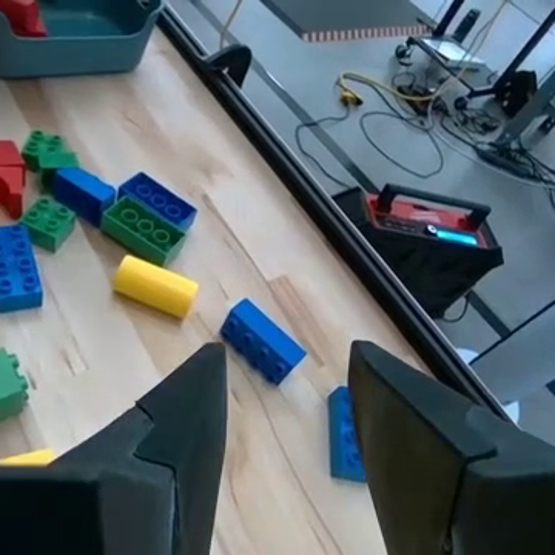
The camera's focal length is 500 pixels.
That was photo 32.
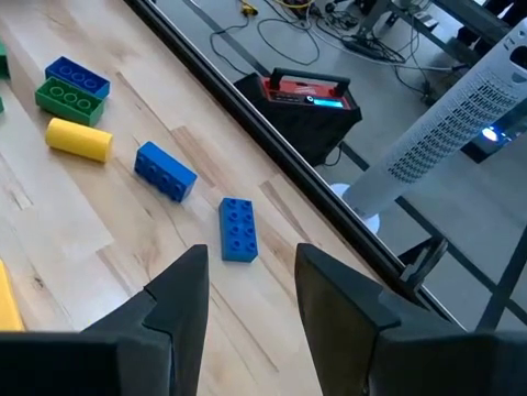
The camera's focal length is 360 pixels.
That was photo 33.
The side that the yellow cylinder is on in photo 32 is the left.
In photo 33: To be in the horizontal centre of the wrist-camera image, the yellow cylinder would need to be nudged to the right.
